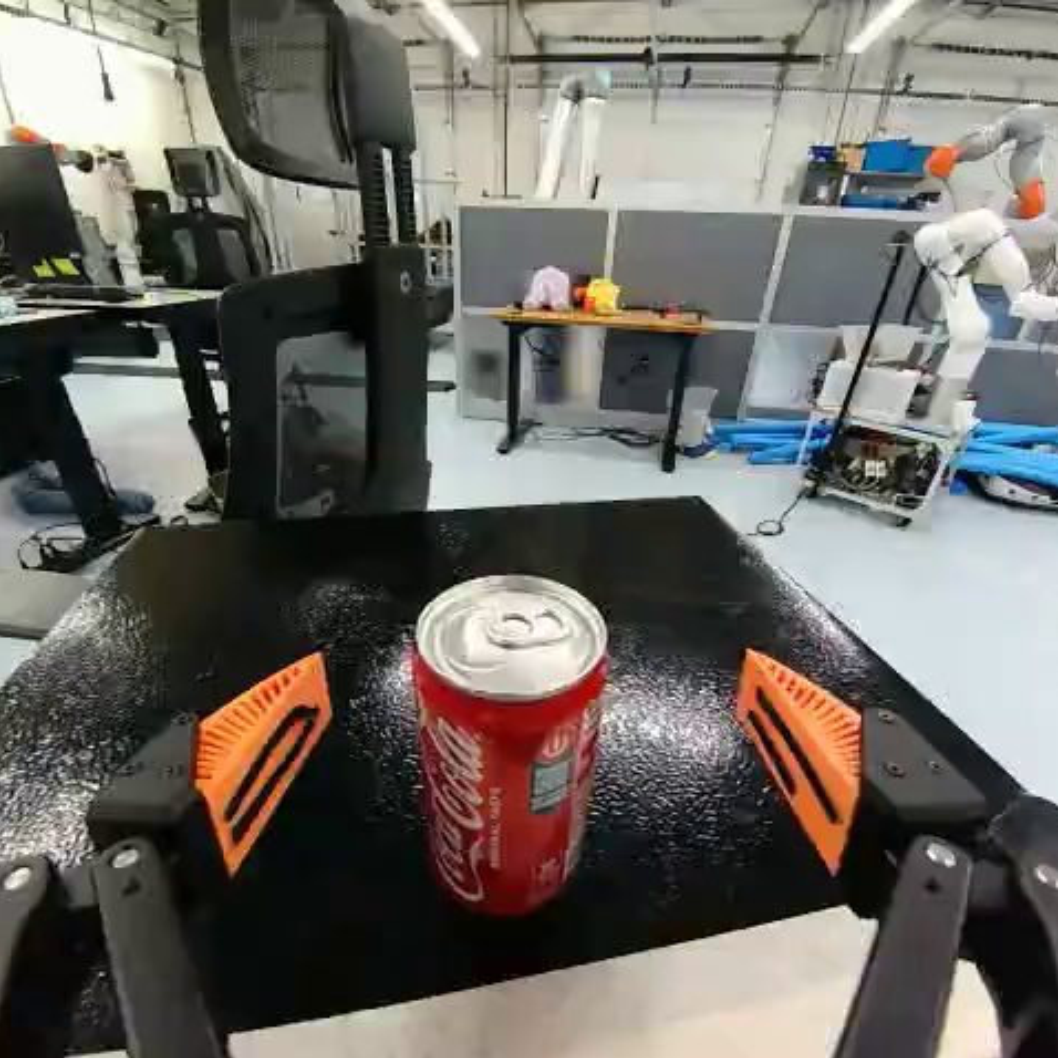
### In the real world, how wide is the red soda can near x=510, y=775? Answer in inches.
2.0 inches

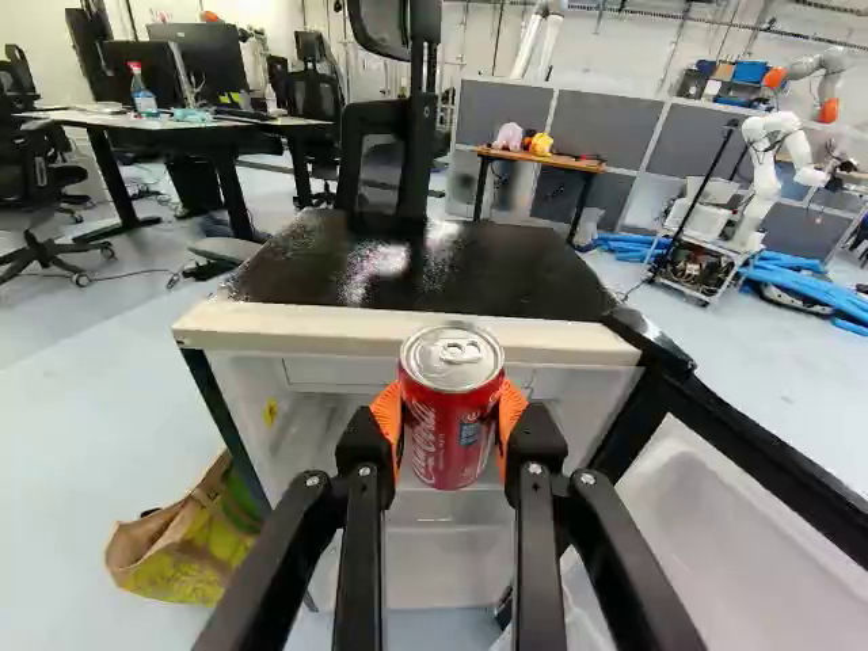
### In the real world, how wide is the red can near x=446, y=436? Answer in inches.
1.8 inches

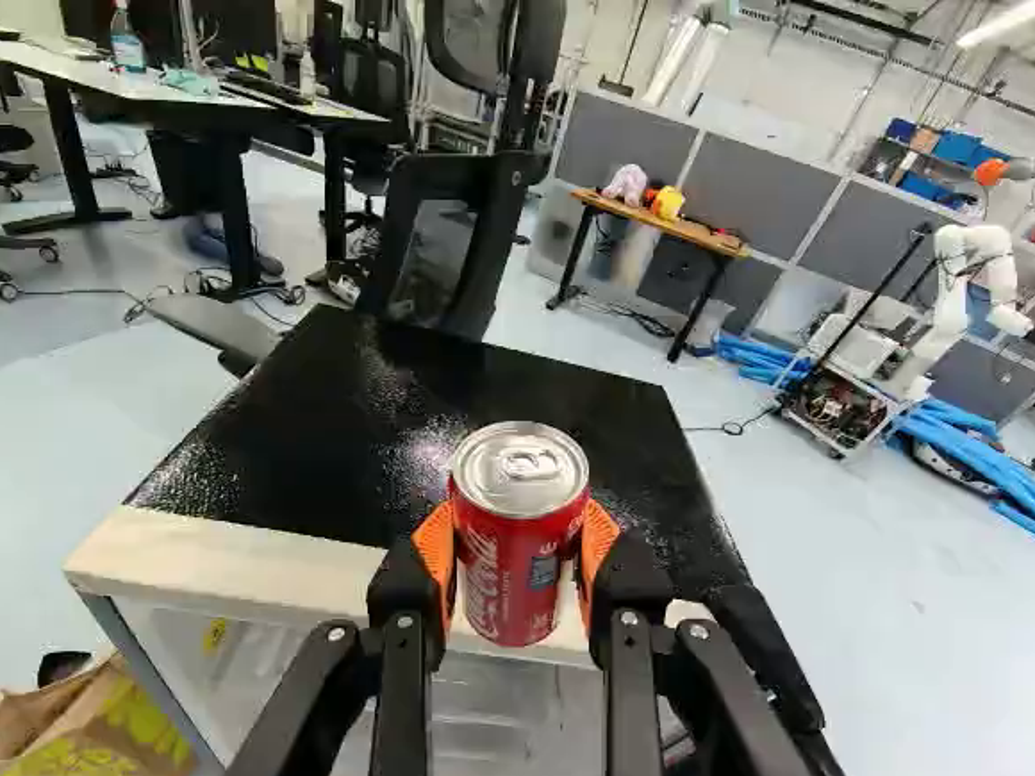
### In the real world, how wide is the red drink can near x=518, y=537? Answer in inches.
1.8 inches

